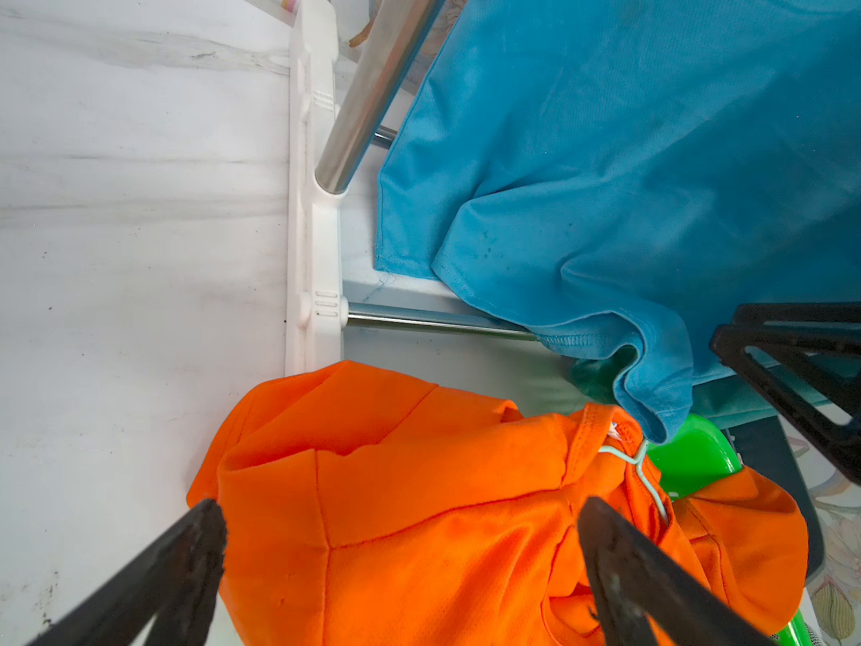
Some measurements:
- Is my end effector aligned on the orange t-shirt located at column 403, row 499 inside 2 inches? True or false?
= True
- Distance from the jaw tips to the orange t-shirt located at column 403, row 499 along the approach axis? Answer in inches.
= 1
